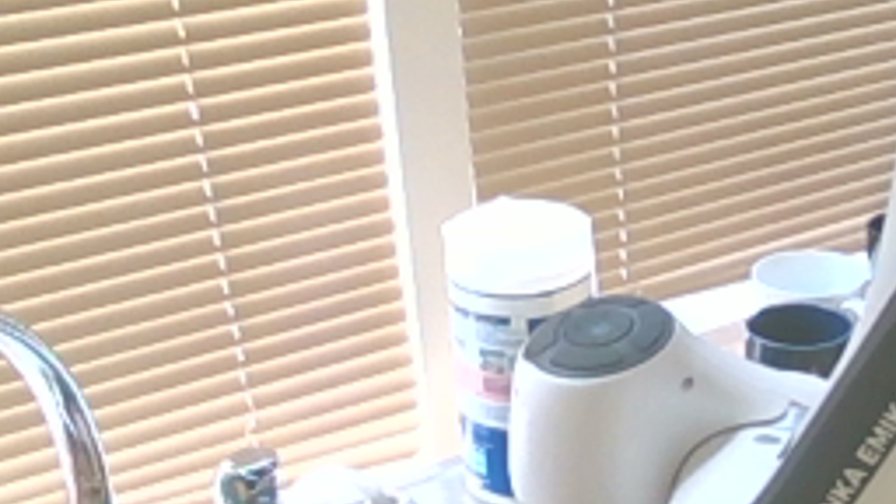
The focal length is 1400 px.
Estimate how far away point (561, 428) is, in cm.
61.6
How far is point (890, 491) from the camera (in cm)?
49.4
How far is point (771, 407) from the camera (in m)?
0.62
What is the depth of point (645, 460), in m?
0.62
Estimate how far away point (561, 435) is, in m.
0.62
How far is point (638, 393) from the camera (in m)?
0.60
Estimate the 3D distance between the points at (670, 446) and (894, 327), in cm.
17.5
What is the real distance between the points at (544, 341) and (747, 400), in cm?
9.5
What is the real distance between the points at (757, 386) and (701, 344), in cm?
3.1
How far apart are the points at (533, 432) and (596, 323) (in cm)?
5.7
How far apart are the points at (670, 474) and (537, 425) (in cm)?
6.5
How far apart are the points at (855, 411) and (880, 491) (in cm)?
3.3
